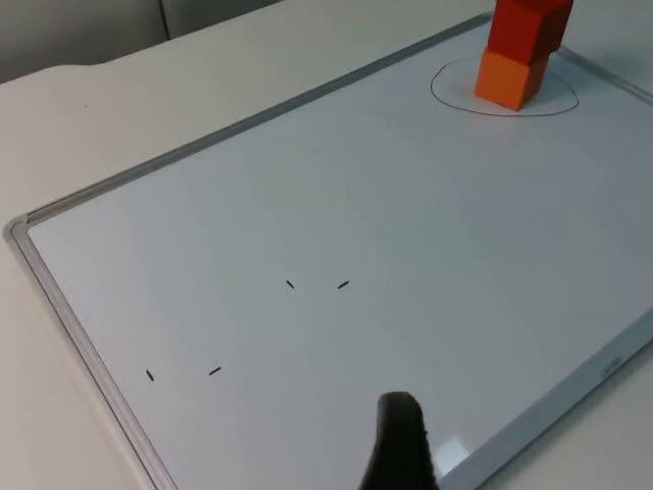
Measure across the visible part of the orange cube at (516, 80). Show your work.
Real size ≈ 6.0 cm
Opposite edges: (480, 72), (539, 85)
Size in pixels = √((539 - 480)² + (85 - 72)²) = 60 px
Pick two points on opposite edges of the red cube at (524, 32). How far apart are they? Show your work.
Real size ≈ 6.6 cm
Opposite edges: (491, 32), (563, 32)
Size in pixels = 563 - 491 = 72 px
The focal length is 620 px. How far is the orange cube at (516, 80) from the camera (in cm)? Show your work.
Depth = focal length × real size / size in pixels = 620 × 6.0 / 60 = 62.0 cm
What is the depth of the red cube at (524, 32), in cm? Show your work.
Depth = focal length × real size / size in pixels = 620 × 6.6 / 72 = 56.8 cm
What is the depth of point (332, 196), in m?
0.552
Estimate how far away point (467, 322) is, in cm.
46.2
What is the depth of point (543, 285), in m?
0.484
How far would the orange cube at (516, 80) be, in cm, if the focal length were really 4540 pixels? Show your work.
Depth = focal length × real size / size in pixels = 4540 × 6.0 / 60 = 454.0 cm
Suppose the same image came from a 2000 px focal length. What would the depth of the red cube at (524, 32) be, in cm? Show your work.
Depth = focal length × real size / size in pixels = 2000 × 6.6 / 72 = 183.3 cm
